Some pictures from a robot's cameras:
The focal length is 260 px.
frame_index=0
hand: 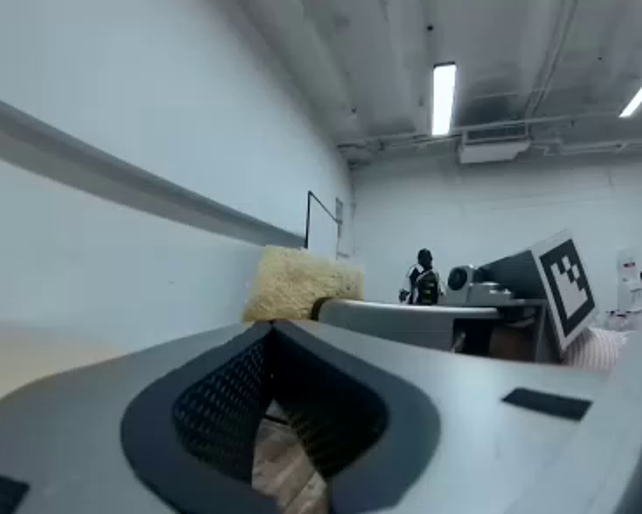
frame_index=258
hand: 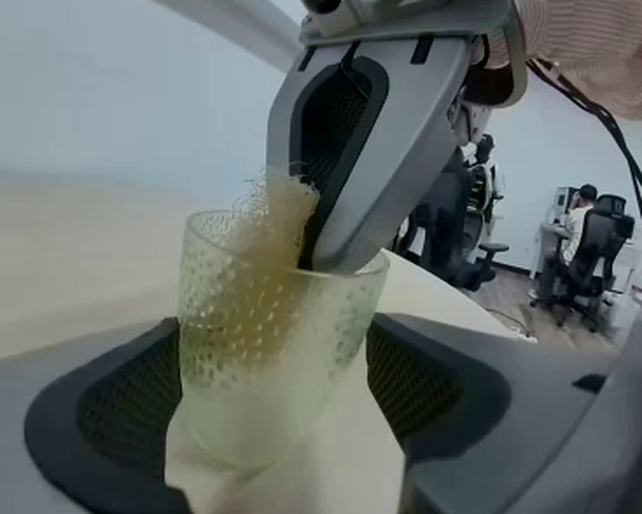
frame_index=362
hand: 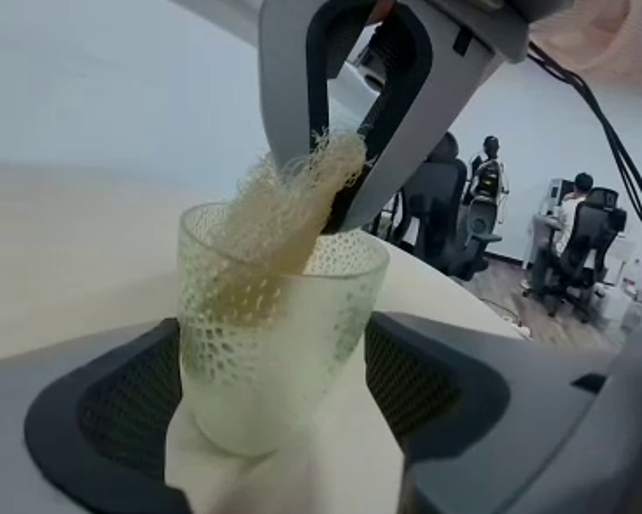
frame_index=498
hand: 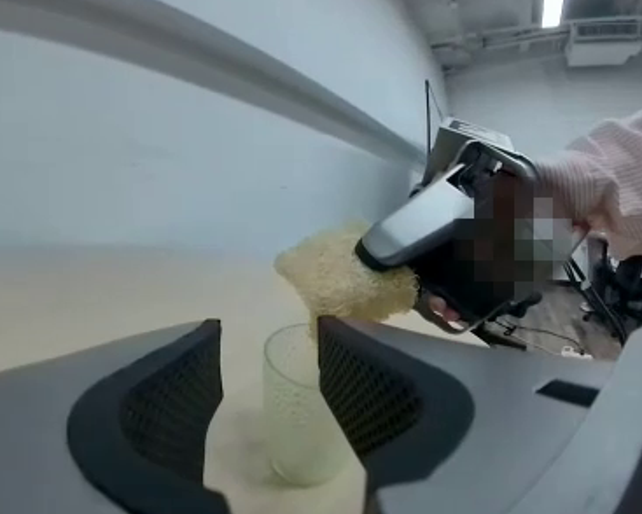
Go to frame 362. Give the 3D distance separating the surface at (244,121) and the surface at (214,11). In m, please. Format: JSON {"value_m": 0.44}
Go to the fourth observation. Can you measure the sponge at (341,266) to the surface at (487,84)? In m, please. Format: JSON {"value_m": 3.87}
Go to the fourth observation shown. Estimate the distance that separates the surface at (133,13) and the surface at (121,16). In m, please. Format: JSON {"value_m": 0.04}
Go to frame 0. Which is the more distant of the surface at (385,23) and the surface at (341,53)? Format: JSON {"value": "surface at (341,53)"}
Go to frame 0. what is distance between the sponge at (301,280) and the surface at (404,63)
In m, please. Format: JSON {"value_m": 2.86}
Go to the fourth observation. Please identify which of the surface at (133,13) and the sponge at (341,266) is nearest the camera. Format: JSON {"value": "sponge at (341,266)"}
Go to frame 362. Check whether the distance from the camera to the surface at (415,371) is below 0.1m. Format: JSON {"value": true}
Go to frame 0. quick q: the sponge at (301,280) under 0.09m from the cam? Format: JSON {"value": false}
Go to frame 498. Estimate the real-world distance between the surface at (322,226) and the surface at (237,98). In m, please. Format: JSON {"value_m": 0.79}
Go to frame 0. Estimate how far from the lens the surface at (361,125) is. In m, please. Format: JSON {"value_m": 2.82}
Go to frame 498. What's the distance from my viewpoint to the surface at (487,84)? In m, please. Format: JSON {"value_m": 2.64}
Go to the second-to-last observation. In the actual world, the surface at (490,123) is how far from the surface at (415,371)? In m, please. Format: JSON {"value_m": 3.78}
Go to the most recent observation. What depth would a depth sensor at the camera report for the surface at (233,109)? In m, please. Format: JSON {"value_m": 0.82}
